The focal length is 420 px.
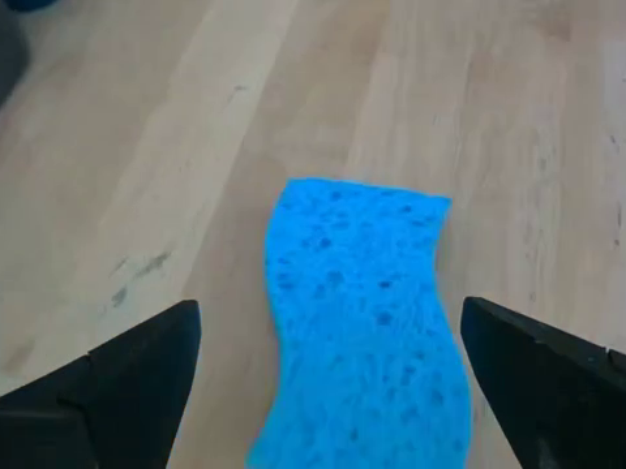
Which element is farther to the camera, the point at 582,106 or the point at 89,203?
the point at 582,106

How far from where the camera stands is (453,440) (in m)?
0.142

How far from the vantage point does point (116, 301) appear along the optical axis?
16.1 cm

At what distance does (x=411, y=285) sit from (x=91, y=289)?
0.125 m

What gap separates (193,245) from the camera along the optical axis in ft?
0.561

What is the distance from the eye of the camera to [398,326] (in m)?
0.154

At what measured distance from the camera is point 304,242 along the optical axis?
16.5 cm

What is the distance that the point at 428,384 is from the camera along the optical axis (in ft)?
0.484

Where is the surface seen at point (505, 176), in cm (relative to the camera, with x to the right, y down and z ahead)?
(8.4, -2.5, 18.9)

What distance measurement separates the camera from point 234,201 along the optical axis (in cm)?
17.9

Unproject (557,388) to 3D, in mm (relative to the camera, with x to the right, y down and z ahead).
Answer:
(43, 27, 76)

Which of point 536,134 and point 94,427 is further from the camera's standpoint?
point 536,134

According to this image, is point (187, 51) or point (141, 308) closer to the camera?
point (141, 308)

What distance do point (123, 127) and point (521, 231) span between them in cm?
18.2

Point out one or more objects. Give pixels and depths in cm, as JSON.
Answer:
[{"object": "light-blue sponge", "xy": [371, 313], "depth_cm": 15.6}]

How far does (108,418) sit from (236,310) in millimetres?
99

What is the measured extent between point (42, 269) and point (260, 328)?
0.304 feet

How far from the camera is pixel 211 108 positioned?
0.649 ft
